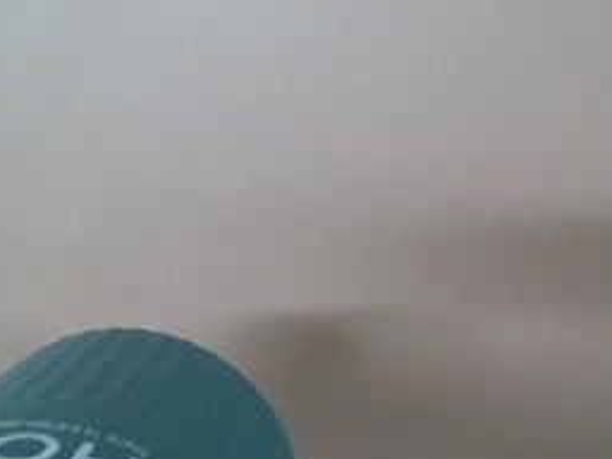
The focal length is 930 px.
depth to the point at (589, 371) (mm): 289
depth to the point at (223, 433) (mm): 156
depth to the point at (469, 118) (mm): 281
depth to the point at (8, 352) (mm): 318
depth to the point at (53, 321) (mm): 313
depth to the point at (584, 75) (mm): 275
